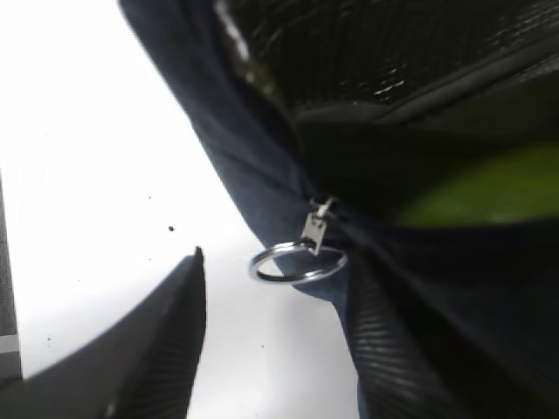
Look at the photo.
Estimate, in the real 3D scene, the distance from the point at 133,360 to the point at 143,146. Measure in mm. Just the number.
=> 205
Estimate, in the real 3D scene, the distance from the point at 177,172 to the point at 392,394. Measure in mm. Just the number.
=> 189
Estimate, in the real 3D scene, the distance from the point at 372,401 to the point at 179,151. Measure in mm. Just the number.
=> 188
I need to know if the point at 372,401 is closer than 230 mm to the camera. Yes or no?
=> yes
